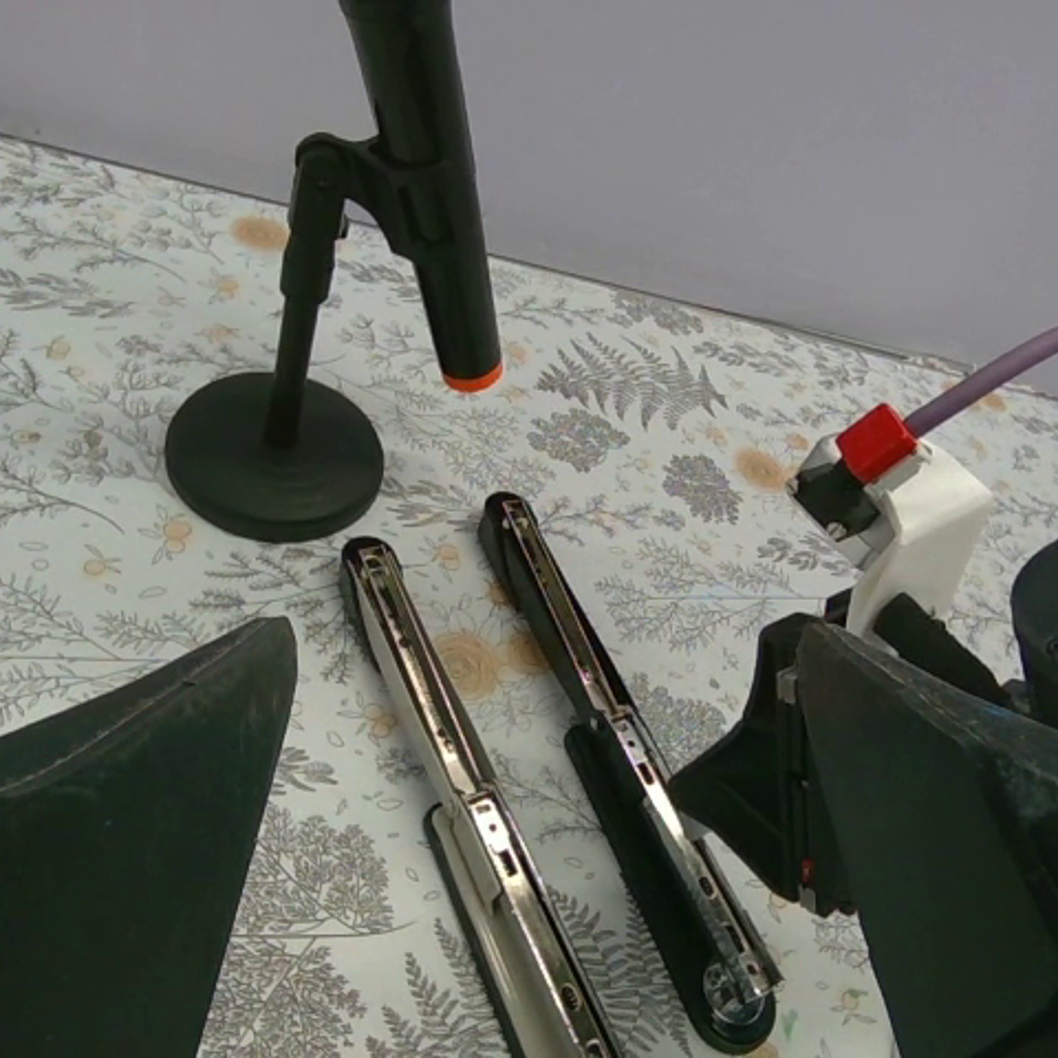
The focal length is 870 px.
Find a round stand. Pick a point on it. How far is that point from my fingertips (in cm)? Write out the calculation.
Where the fingertips would meet: at (547, 641), depth ≈ 14.9 cm
Round stand: at (305, 490), depth ≈ 45.3 cm
Ahead = object depth − fingertip depth = 45.3 − 14.9 = 30.4 cm
Right of the fingertips ≈ -13.0 cm
Down from the fingertips ≈ -4.2 cm
Total distance = √(ahead² + right² + down²) = √(30.4² + (-13.0)² + (-4.2)²) = 33.3 cm
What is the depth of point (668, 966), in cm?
37.4
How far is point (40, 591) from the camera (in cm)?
38.7
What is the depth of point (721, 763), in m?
0.331
